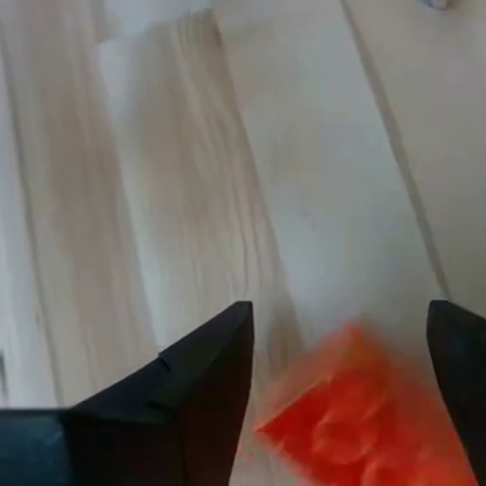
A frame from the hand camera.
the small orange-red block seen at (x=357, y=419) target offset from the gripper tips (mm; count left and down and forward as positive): [-6, +33, +3]
